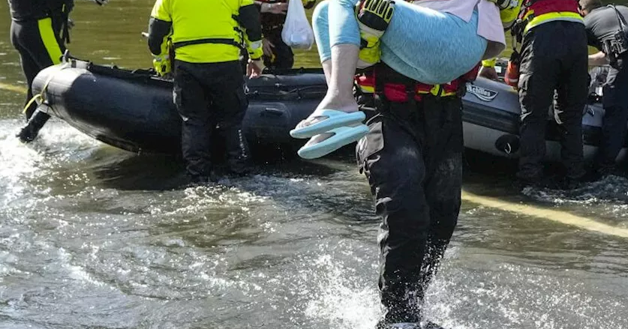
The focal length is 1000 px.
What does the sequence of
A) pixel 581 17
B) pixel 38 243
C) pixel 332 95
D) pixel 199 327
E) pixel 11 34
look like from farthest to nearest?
pixel 11 34 → pixel 581 17 → pixel 38 243 → pixel 199 327 → pixel 332 95

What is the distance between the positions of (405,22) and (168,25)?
157 inches

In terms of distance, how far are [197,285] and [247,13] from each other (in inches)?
120

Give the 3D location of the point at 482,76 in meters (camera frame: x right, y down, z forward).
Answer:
(1.35, -0.70, 8.00)

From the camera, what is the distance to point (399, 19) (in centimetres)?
376

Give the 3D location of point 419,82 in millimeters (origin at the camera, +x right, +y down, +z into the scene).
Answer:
(421, -328, 3992)

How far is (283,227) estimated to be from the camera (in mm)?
6301

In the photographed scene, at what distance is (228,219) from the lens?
21.4 feet

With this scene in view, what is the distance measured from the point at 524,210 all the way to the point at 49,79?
407 cm

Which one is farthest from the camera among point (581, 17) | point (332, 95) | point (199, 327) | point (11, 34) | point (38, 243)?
point (11, 34)

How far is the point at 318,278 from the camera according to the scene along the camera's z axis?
5.28 metres

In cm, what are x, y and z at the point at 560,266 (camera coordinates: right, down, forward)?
(136, 56, 552)

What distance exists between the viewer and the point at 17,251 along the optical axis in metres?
5.73

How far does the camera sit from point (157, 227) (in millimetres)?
6287

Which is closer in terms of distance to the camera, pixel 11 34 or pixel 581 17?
pixel 581 17

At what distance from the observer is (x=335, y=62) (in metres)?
3.81

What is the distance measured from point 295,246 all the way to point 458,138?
192 centimetres

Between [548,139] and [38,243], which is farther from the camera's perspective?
[548,139]

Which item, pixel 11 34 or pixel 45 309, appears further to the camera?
pixel 11 34

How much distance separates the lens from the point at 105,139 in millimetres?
8221

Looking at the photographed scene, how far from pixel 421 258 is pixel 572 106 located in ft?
12.1

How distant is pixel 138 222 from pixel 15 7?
3419 mm

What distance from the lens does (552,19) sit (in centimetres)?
722
